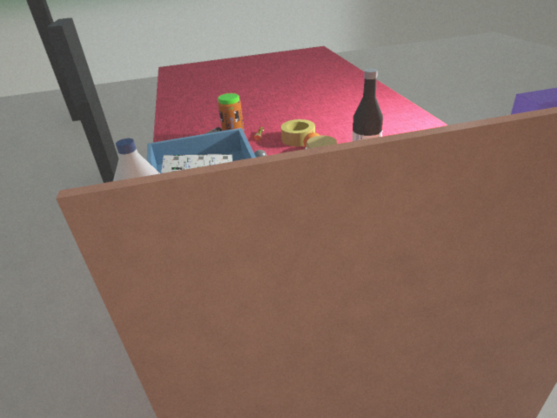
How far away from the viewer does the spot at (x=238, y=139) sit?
About 4.2ft.
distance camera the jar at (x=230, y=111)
It's roughly 4.3ft from the lens.
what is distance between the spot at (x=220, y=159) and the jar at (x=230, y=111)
Looks like 0.8ft.
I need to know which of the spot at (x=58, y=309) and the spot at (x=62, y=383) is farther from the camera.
My answer is the spot at (x=58, y=309).
